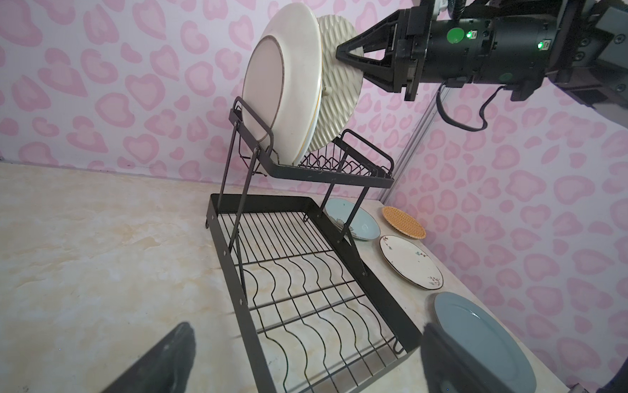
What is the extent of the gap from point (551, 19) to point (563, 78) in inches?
2.00

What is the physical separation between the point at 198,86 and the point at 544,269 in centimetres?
100.7

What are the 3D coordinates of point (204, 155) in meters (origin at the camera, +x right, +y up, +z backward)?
(-0.309, 0.106, -0.653)

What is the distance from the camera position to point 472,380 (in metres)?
0.067

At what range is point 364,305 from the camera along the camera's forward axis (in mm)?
501

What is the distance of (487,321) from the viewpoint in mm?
623

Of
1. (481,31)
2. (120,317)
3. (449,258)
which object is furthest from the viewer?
(449,258)

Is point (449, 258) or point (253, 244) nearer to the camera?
point (253, 244)

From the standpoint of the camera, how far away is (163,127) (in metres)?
0.573

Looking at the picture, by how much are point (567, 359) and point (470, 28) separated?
32.12 inches

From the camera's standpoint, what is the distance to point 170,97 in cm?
54.9

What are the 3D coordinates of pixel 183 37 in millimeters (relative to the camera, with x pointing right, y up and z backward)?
(-285, 321, -508)

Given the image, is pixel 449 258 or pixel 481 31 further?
pixel 449 258

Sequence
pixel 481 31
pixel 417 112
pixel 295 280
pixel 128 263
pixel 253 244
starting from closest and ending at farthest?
1. pixel 481 31
2. pixel 128 263
3. pixel 295 280
4. pixel 253 244
5. pixel 417 112

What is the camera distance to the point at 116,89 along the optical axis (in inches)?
19.64

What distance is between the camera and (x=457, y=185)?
861 millimetres

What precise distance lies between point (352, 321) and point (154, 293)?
1.162 ft

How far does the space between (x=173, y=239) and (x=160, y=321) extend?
164mm

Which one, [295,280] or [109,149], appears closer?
[295,280]

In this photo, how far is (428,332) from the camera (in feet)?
0.294

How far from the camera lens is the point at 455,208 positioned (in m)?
0.863

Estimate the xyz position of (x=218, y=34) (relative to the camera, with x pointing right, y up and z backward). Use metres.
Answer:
(-0.218, 0.342, -0.536)

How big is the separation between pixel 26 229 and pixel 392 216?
0.935m
